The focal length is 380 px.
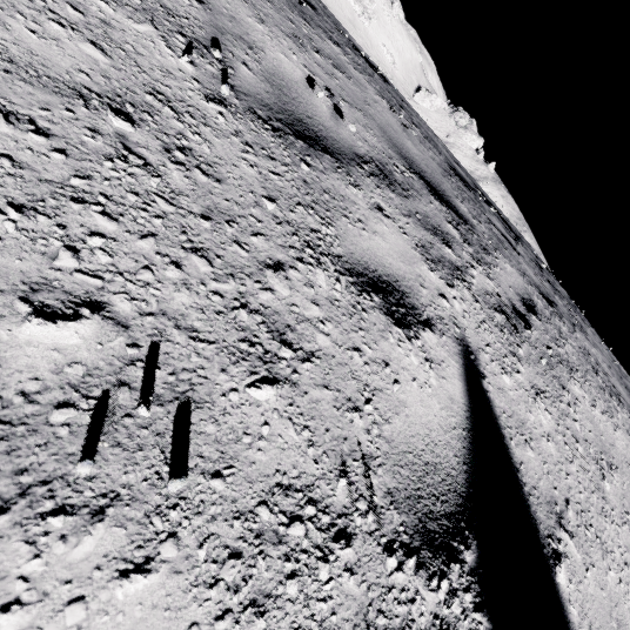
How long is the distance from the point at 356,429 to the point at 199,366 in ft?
2.07

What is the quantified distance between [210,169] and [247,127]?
1.60 feet

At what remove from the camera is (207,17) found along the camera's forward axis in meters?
2.17

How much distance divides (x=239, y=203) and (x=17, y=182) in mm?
742

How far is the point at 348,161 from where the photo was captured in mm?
2487

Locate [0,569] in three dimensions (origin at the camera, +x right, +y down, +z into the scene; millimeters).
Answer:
(-556, 449, 691)

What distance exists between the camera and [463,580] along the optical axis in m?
1.40

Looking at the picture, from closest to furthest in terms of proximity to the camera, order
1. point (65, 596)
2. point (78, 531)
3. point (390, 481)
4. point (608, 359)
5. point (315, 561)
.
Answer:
point (65, 596)
point (78, 531)
point (315, 561)
point (390, 481)
point (608, 359)

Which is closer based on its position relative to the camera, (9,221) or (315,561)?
(9,221)

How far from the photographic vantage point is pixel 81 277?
1.01 meters

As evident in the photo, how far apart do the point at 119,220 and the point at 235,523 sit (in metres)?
0.94

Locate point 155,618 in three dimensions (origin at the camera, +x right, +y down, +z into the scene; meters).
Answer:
(-0.32, 0.62, 0.80)

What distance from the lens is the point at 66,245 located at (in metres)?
1.03

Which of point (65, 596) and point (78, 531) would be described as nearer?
point (65, 596)

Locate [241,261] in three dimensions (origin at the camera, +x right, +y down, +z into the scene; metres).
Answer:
(-0.28, -0.20, 1.42)

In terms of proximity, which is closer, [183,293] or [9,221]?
[9,221]

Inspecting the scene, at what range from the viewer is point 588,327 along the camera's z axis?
734 cm

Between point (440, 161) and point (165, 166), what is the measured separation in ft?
13.7

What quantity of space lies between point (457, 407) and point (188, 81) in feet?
6.76

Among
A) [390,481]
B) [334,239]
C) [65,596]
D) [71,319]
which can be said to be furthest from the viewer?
[334,239]

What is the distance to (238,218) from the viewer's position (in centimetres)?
152

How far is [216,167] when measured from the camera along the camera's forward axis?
1584mm

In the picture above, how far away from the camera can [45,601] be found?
2.32 feet
